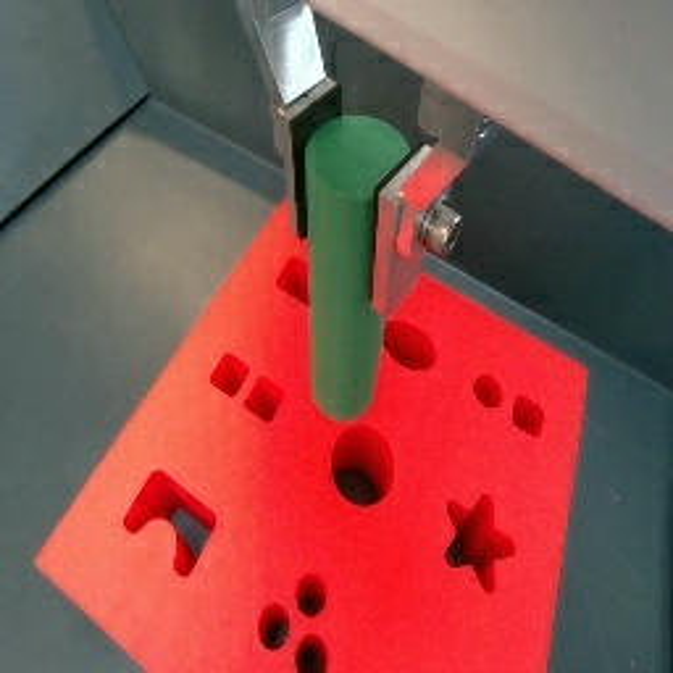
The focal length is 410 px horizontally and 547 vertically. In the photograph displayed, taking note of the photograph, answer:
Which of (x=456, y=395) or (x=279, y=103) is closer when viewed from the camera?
(x=279, y=103)

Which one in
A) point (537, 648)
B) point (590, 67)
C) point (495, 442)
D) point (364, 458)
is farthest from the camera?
point (364, 458)

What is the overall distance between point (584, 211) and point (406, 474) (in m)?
0.196

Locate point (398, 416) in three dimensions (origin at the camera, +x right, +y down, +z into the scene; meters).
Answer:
(0.040, 0.035, 0.240)

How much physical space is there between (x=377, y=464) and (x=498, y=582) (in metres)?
0.080

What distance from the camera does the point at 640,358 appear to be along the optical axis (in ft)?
1.052

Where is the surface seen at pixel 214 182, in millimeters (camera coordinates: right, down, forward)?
(-108, -109, 386)

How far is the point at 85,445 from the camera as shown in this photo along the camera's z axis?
10.65 inches

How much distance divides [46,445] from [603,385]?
407mm

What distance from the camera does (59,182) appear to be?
1.218ft

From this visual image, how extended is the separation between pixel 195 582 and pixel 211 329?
11.1 cm

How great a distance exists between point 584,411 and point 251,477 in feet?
0.827

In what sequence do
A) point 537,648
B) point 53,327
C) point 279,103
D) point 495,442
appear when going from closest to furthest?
point 279,103
point 537,648
point 495,442
point 53,327

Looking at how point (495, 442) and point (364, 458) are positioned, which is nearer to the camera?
point (495, 442)

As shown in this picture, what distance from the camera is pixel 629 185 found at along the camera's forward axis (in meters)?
0.064

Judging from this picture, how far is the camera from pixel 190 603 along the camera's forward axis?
19.0 cm

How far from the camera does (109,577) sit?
19.2cm

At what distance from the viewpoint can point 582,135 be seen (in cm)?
6.5

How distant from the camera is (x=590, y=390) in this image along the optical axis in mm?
316

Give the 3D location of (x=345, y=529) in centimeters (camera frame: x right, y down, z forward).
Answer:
(0.9, 7.4, 21.0)

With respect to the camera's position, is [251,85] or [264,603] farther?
[251,85]

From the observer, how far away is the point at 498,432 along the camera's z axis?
23.9 cm

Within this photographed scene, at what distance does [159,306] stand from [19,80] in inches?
8.16
